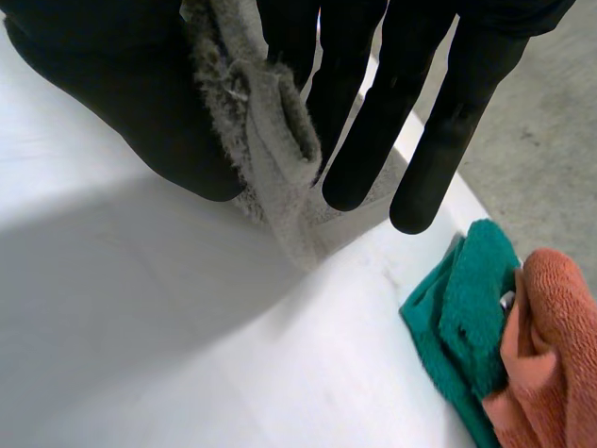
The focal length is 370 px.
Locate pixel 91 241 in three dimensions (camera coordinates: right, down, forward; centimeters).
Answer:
(-8.0, 0.7, 14.2)

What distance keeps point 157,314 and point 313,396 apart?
8.0cm

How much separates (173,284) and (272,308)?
0.164 ft

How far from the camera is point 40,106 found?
0.16 m

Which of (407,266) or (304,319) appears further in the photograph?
(407,266)

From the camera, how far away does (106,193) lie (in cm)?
15.6

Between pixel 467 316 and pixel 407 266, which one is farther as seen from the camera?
pixel 407 266

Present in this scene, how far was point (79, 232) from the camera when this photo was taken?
0.462 ft

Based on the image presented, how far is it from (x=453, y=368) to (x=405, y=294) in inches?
2.30

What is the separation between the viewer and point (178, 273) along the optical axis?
0.522ft

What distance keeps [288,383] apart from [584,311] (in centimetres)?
17.6

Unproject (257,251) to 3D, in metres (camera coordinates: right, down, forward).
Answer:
(-0.021, 0.014, 0.193)

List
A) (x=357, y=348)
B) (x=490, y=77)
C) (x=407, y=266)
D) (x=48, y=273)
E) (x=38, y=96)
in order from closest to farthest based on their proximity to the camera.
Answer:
(x=490, y=77), (x=48, y=273), (x=38, y=96), (x=357, y=348), (x=407, y=266)

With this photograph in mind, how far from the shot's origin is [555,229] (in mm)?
559

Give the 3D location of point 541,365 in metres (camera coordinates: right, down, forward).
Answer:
(0.125, 0.073, 0.191)

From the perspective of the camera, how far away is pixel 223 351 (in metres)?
0.15

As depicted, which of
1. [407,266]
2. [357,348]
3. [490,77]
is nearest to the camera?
[490,77]

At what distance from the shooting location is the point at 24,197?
0.14 metres

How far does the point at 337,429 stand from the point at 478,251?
20.5 cm

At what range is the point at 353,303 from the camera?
8.93 inches

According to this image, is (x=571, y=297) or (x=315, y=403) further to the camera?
(x=571, y=297)

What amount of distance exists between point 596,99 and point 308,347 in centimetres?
53.2

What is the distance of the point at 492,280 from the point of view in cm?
27.7
